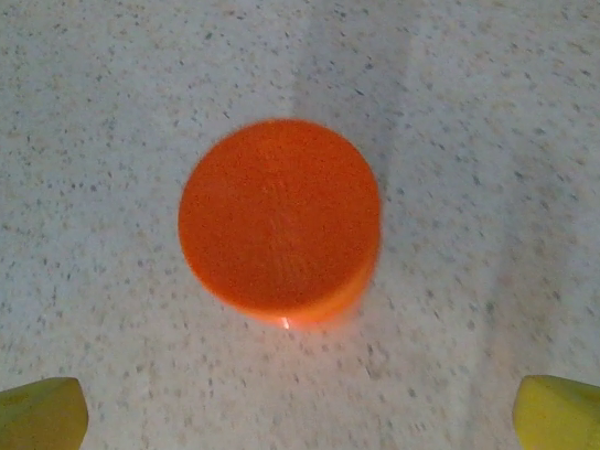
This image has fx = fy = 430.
- I need the actual distance from the spot at pixel (189, 247) to the orange bottle at (280, 221), not the on-screen one.
- The distance from the spot at pixel (189, 247) to the orange bottle at (280, 221) is 23 millimetres.
- I need the actual distance from the spot at pixel (136, 119) to the spot at pixel (278, 138), not the on-screen one.
- The distance from the spot at pixel (136, 119) to the spot at pixel (278, 138) is 165 millimetres.
- I need the actual distance from the spot at pixel (368, 252) to the spot at pixel (526, 344), not the on-screen one.
- The distance from the spot at pixel (368, 252) to the spot at pixel (526, 344) is 132 millimetres.
- I need the actual distance from the spot at pixel (109, 345) to the spot at pixel (477, 118), not the on-screen one.
- The distance from the spot at pixel (109, 345) to the spot at pixel (477, 118) is 218 millimetres.
